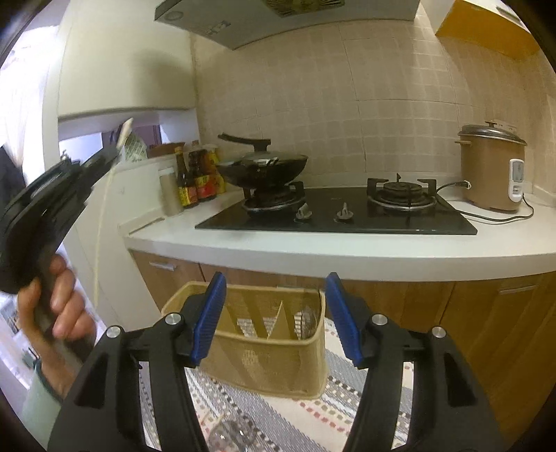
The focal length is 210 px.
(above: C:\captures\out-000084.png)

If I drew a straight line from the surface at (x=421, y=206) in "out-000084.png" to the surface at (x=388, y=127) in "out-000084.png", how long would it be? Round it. 17 inches
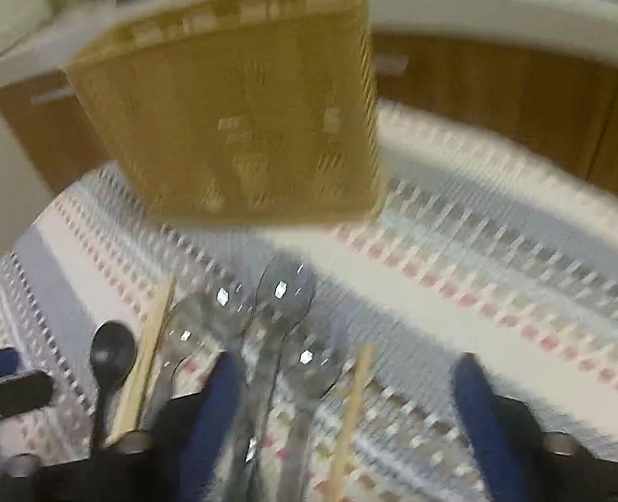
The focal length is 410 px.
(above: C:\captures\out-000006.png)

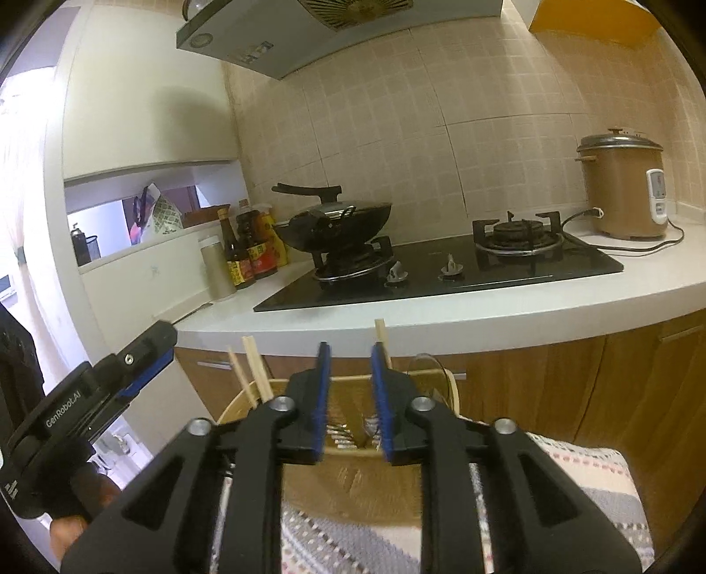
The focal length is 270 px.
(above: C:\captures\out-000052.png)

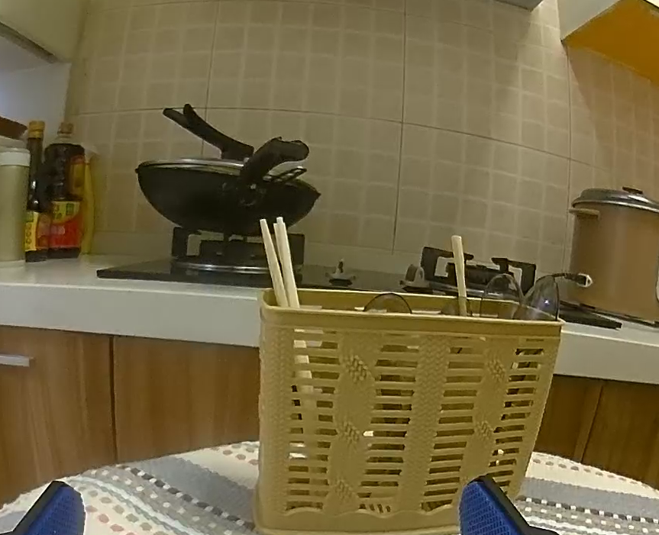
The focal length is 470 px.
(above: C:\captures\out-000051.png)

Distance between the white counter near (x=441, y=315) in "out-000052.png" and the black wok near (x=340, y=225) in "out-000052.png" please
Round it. 12 inches
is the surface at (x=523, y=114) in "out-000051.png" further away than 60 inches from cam No
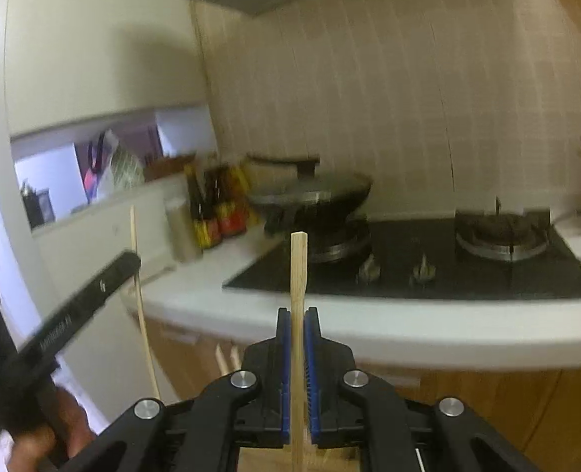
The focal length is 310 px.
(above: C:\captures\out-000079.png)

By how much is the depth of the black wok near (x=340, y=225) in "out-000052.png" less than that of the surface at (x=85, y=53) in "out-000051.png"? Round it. 18 inches
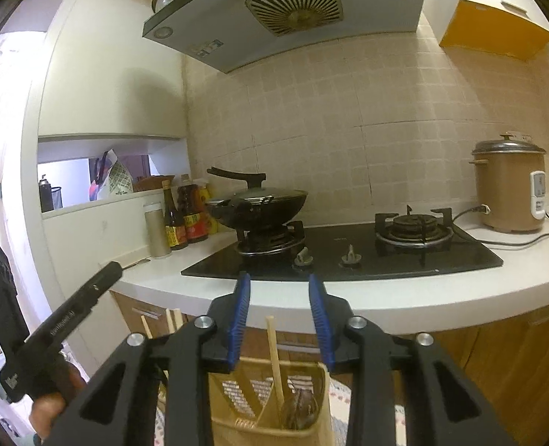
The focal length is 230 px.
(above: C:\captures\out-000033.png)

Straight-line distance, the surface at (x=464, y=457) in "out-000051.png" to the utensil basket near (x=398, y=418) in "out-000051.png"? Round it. 2 inches
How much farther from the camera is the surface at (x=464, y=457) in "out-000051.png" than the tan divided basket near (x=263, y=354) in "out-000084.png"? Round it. 3 inches
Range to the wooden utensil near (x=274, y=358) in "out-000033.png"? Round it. 7 inches
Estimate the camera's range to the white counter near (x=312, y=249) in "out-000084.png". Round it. 15 inches
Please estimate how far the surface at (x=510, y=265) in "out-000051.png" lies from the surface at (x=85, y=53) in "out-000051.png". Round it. 43 inches
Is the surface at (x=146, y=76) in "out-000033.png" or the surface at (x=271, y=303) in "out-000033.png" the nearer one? The surface at (x=271, y=303) in "out-000033.png"
